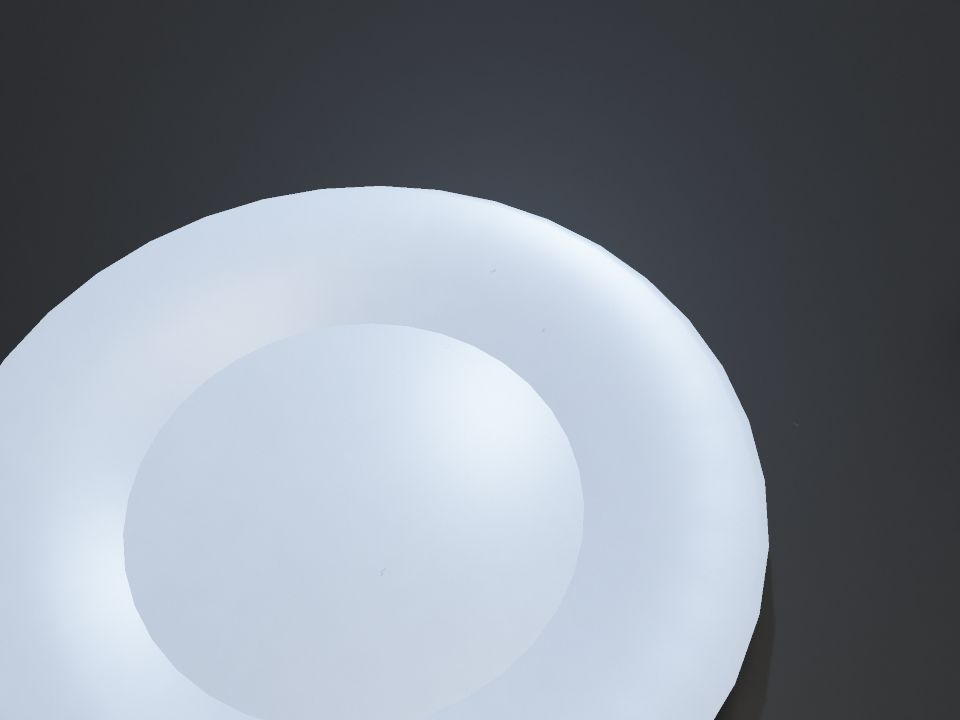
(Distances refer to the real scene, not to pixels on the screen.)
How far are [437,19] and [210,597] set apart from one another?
0.899 ft

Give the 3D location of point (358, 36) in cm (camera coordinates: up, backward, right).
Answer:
(13.7, -45.5, -5.1)

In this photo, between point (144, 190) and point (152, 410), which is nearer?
point (152, 410)

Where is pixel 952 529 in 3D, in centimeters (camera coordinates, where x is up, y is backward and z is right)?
(-4.9, -31.4, 13.8)

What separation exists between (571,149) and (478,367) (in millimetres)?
113

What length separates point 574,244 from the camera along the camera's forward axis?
0.36m

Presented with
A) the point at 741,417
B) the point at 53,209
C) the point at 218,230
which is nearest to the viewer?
the point at 741,417

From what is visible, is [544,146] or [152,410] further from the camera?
[544,146]

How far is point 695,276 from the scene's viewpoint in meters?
0.37

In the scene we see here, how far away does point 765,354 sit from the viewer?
35.2 cm

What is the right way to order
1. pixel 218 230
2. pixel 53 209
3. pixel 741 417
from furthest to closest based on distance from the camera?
pixel 53 209 → pixel 218 230 → pixel 741 417

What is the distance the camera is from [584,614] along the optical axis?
0.29 meters

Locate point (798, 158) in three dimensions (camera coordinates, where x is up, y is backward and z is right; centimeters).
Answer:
(7.7, -40.8, 12.1)

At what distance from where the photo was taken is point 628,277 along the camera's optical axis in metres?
0.35

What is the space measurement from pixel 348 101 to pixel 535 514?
20.1 cm

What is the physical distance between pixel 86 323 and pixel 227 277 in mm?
47

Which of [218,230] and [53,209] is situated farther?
[53,209]

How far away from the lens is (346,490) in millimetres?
318

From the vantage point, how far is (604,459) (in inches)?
12.63

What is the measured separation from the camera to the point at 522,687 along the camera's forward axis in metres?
0.28

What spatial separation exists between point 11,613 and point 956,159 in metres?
0.36

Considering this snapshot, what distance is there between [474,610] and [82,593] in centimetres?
10.8

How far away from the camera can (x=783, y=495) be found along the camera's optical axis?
321 mm
